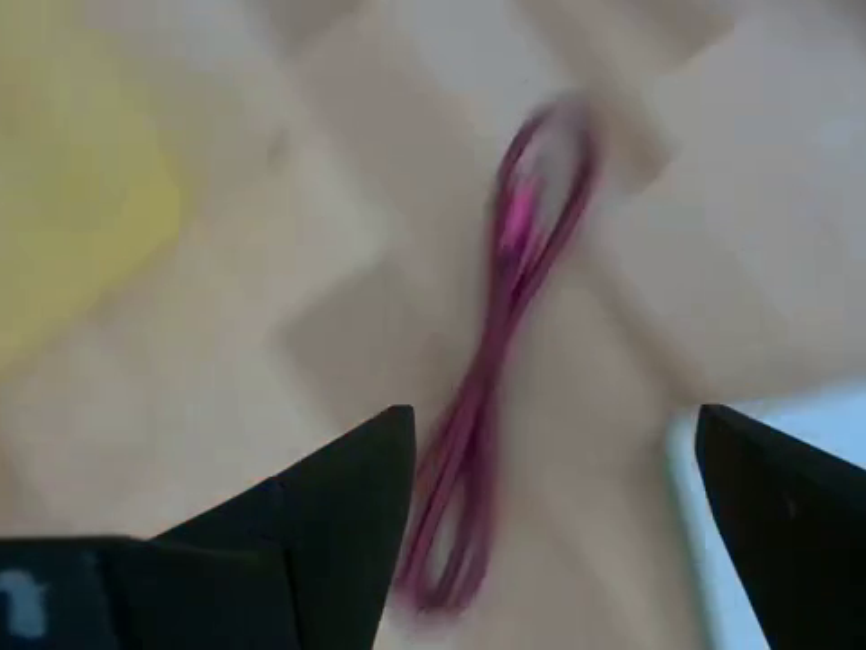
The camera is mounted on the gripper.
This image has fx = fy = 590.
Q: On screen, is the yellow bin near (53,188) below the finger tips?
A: No.
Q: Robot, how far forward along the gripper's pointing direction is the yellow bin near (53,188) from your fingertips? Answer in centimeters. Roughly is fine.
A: 10 cm.
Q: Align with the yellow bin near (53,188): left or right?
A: Left.
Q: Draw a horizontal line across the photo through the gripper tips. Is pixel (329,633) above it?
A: No.
